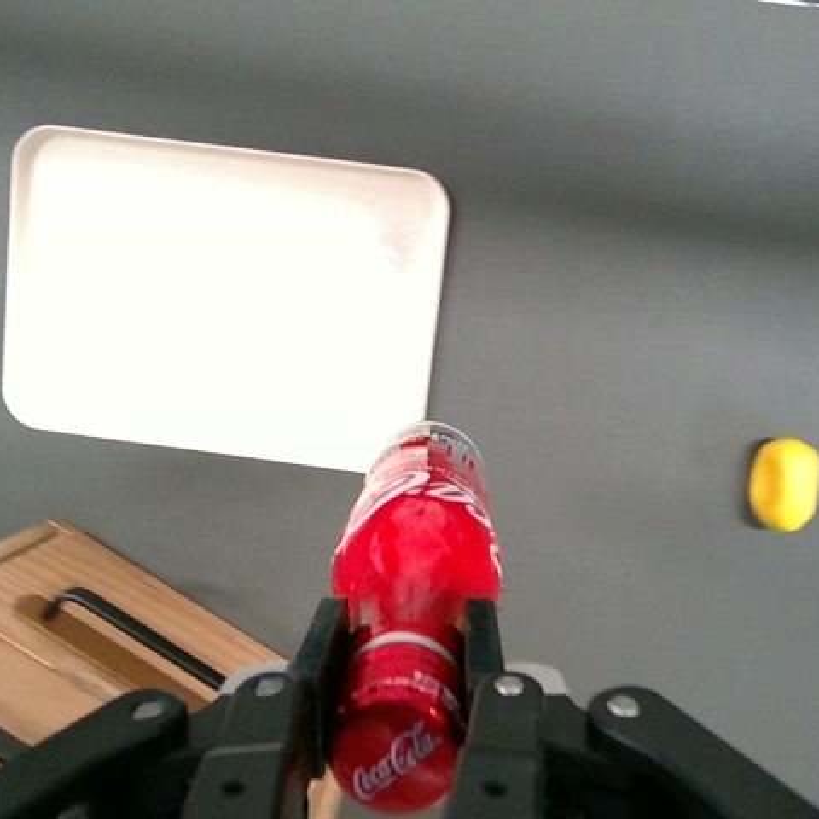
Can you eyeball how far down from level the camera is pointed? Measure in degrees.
82 deg.
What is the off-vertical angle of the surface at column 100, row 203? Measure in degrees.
90 deg.
